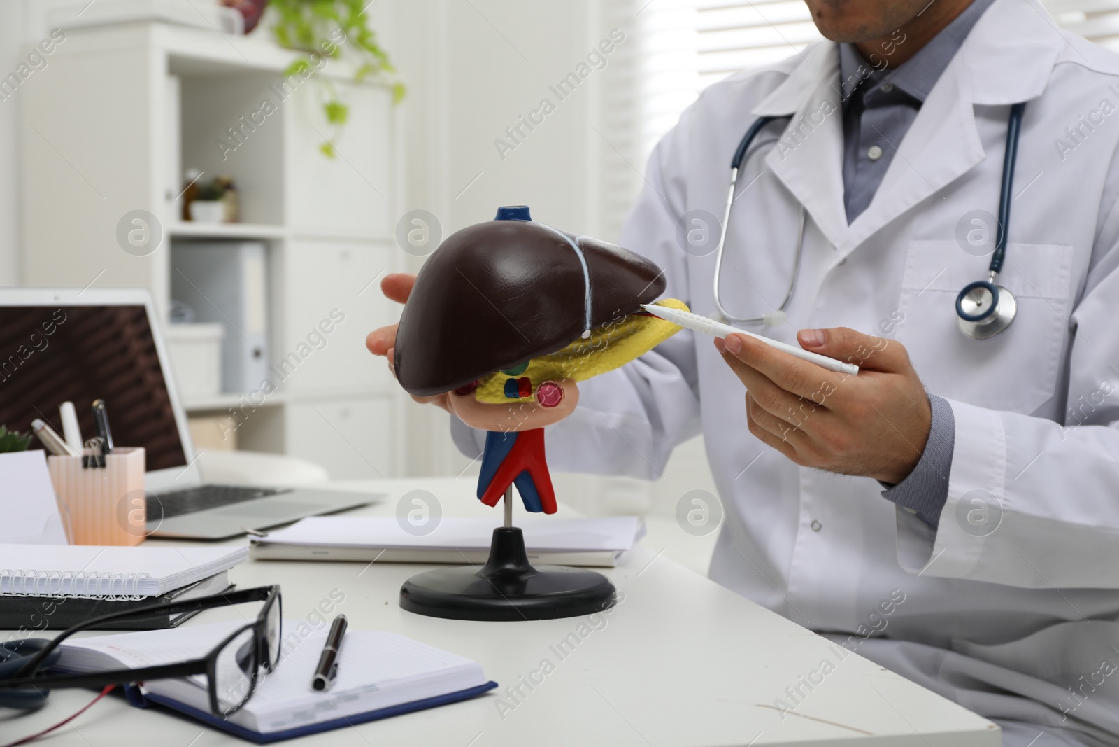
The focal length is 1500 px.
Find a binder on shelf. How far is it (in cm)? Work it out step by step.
Position in the image: (227, 302)
Endpoints: (206, 241), (257, 386)
Size in pixels = sqrt((257 - 206)**2 + (386 - 241)**2) = 154 px
Actual size ~ 26.3 cm
Depth = focal length * actual size / size in pixels = 1500 * 26.3 / 154 = 256.2 cm
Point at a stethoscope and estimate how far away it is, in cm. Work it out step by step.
Position in the image: (975, 296)
Endpoints: (720, 231), (1004, 257)
Size in pixels = sqrt((1004 - 720)**2 + (257 - 231)**2) = 285 px
Actual size ~ 23.8 cm
Depth = focal length * actual size / size in pixels = 1500 * 23.8 / 285 = 125.3 cm
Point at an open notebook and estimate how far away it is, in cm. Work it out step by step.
Position in the image: (288, 687)
Endpoints: (59, 666), (492, 687)
Size in pixels = sqrt((492 - 59)**2 + (687 - 666)**2) = 434 px
Actual size ~ 25.9 cm
Depth = focal length * actual size / size in pixels = 1500 * 25.9 / 434 = 89.5 cm
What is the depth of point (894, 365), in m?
1.071
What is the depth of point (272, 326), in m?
2.607
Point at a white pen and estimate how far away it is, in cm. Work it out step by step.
Position in the image: (733, 330)
Endpoints: (641, 306), (856, 371)
Size in pixels = sqrt((856 - 641)**2 + (371 - 306)**2) = 225 px
Actual size ~ 15.3 cm
Depth = focal length * actual size / size in pixels = 1500 * 15.3 / 225 = 102.0 cm
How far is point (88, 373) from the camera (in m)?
1.465
